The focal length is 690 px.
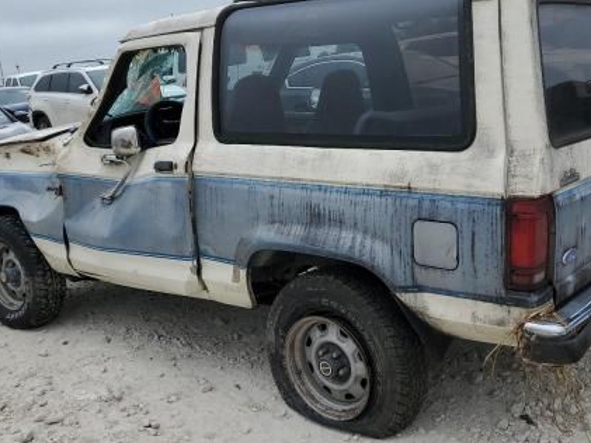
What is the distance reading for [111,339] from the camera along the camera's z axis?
4.45 m

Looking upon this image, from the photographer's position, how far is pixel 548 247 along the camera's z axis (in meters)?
2.48

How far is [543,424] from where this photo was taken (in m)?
3.17

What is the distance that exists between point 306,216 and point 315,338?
2.02 feet

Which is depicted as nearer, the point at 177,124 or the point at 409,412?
the point at 409,412

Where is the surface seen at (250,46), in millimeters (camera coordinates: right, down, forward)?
(-212, -826, 3253)

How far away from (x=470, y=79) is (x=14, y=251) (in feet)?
10.8

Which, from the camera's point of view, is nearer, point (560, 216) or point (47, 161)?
point (560, 216)

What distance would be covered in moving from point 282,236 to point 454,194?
0.84m

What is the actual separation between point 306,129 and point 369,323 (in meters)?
0.88

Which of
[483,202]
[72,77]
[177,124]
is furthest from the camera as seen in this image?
[72,77]

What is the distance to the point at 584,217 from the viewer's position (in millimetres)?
2701

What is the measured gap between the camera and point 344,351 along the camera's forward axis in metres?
3.11

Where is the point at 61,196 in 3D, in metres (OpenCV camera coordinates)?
(-1.41, -0.15, 4.19)

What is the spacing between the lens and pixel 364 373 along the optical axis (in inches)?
121

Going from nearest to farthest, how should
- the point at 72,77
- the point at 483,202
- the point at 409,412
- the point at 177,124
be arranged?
the point at 483,202 → the point at 409,412 → the point at 177,124 → the point at 72,77

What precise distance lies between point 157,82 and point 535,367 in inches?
99.2

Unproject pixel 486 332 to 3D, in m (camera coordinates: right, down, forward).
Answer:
(0.72, 0.42, 2.63)

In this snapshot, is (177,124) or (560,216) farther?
(177,124)

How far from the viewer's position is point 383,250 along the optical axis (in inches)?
109

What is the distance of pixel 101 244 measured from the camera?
13.0 feet

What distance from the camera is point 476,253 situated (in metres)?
2.54

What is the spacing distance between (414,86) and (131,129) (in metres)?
1.54
